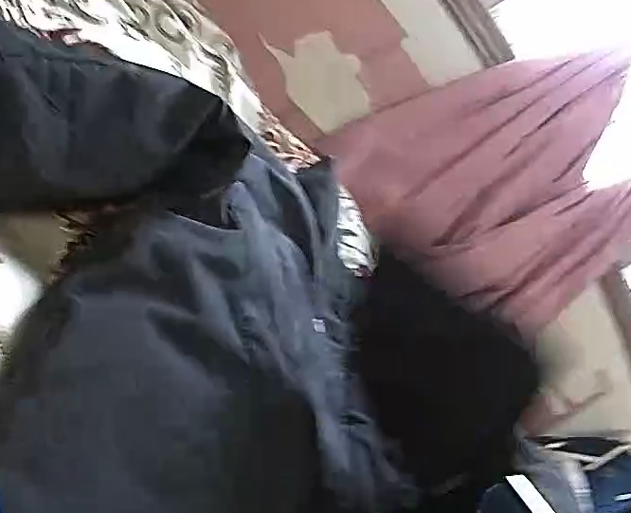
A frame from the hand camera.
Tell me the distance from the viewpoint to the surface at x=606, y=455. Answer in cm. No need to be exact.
146 cm.
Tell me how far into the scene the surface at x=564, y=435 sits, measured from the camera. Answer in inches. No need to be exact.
61 in.
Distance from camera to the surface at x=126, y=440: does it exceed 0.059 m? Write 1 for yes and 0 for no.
1
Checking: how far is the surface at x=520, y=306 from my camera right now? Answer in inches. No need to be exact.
52 in.
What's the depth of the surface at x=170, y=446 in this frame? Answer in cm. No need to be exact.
16 cm.
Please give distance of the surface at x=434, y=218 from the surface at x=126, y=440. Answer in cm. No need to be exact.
117 cm.
